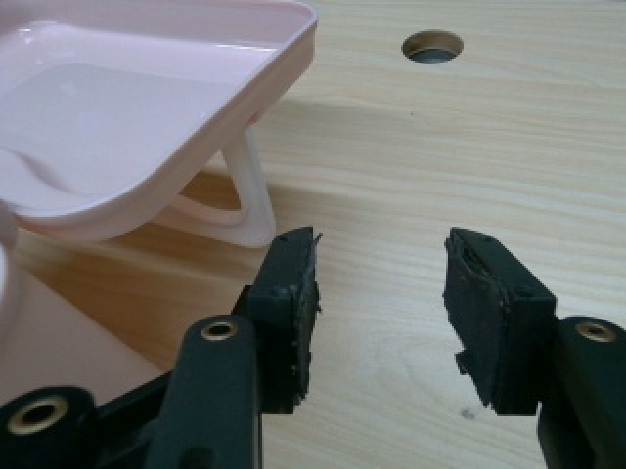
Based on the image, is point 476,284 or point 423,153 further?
point 423,153

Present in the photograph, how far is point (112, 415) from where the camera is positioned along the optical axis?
64 mm

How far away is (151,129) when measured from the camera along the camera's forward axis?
201 millimetres

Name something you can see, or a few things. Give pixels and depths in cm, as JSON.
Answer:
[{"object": "white handle", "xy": [243, 200], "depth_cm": 22.5}, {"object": "lid", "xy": [126, 108], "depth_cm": 21.5}]

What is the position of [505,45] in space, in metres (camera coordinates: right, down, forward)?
(0.153, -0.150, 0.325)

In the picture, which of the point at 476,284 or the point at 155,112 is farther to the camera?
the point at 155,112

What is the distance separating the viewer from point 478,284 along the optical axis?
8.0 cm

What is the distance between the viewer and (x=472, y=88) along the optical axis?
11.87 inches

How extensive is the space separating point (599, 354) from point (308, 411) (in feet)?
0.506

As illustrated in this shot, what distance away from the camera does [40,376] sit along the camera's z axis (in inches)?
4.25

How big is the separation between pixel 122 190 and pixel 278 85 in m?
0.085

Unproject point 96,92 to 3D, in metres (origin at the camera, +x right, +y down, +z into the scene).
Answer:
(-0.112, -0.074, 0.228)

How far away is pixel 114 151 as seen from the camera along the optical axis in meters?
0.193

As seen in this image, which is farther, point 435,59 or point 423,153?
point 435,59

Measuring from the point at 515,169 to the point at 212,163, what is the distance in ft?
0.661

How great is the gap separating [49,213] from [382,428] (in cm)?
15.0

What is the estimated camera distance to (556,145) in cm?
25.7

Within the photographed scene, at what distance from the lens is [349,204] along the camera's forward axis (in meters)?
0.260
